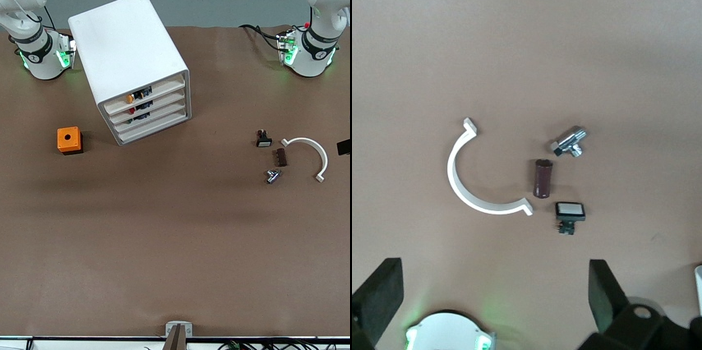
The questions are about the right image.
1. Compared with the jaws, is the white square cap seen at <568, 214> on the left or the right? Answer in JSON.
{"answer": "right"}
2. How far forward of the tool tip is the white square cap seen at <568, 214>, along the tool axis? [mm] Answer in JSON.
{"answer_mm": 381}
